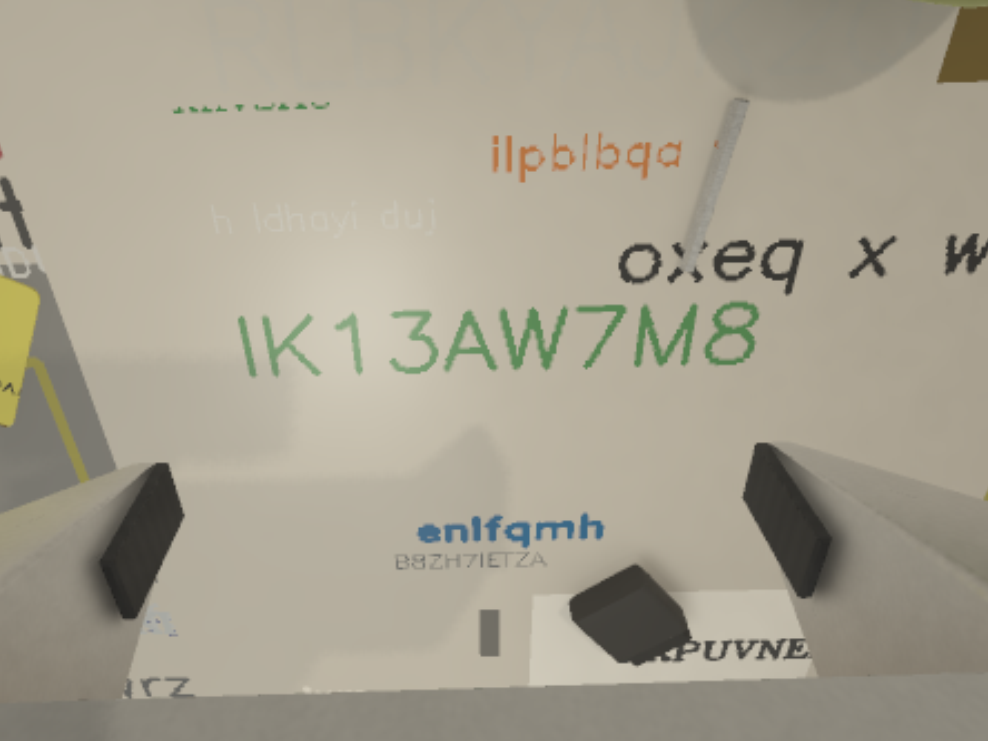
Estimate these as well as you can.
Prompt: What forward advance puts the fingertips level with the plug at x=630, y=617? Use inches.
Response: 3.7 inches

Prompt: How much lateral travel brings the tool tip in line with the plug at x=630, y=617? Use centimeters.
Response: Right by 6.5 centimeters

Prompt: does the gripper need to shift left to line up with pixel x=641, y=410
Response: No

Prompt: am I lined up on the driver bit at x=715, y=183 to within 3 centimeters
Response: No

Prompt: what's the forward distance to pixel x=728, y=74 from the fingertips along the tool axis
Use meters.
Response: 0.104 meters

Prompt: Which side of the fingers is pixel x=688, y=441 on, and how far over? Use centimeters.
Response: Right by 7.7 centimeters

